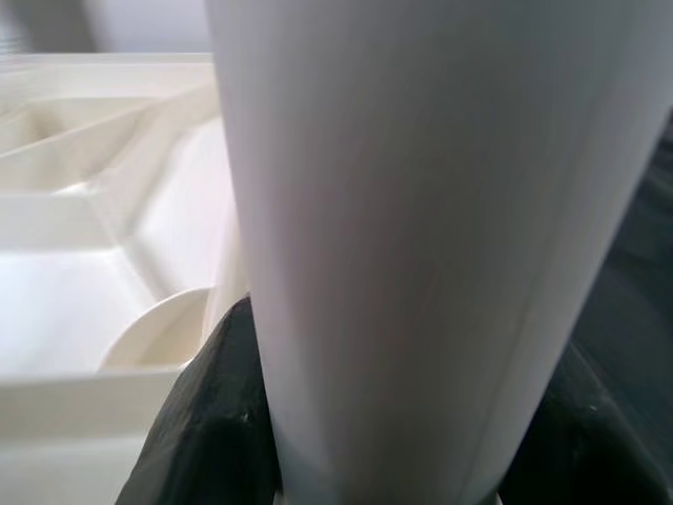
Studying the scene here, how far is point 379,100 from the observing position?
4.4 cm

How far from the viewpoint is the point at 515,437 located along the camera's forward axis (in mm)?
58

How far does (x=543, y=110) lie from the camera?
1.75 inches

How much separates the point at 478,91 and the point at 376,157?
12 millimetres

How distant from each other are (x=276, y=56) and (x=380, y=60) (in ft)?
0.037

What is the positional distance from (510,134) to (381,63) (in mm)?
15

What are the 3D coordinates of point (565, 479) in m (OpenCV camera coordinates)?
(0.030, 0.031, 0.056)

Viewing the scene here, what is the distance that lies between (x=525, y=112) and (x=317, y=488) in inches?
2.18

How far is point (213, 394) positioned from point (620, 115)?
6.0 centimetres

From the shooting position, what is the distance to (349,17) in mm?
41

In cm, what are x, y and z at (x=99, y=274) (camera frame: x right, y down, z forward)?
(-12.7, 1.5, 22.9)

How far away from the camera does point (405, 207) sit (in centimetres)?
4.8

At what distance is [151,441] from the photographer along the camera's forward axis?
0.057 m

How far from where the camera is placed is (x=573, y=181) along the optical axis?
4.9 centimetres

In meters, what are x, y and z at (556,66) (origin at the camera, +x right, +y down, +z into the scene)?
(0.022, -0.018, 0.043)

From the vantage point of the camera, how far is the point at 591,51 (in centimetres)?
4.3

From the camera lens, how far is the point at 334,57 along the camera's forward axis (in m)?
0.043

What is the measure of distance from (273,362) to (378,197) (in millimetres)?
27
